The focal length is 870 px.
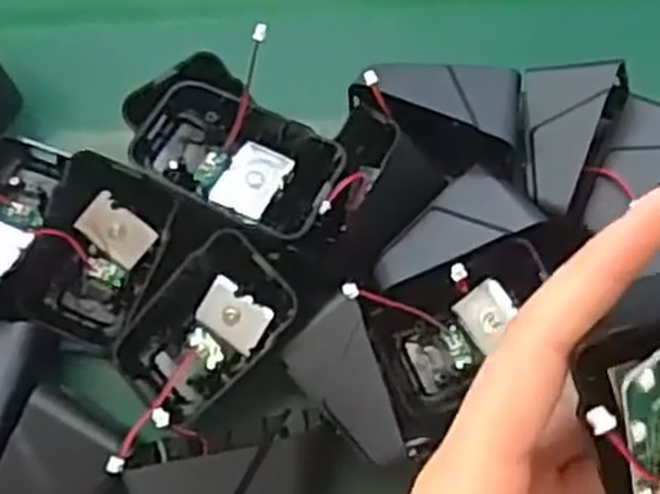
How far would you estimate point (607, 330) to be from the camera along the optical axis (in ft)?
0.63

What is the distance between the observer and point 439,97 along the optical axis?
1.059ft

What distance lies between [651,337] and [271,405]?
188 mm

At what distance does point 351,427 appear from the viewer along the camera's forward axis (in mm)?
309

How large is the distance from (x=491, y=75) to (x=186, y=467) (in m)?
0.18

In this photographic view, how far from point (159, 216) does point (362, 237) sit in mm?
79

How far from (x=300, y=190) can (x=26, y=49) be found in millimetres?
154

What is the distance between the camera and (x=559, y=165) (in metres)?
0.31

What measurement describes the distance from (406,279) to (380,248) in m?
0.02

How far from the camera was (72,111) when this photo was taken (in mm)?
402

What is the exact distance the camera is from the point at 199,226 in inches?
12.98

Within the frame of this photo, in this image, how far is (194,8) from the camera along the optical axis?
1.334 ft

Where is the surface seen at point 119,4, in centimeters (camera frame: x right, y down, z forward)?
(-9.3, -11.0, 40.3)

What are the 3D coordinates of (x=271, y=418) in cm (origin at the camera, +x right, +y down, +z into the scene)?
(-2.0, 6.4, 34.4)

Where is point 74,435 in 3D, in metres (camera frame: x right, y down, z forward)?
(-0.084, 0.062, 0.318)

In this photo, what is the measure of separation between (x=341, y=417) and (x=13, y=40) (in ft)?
0.72

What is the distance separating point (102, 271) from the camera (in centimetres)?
35.6

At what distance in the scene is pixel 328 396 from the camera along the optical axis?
0.31 meters
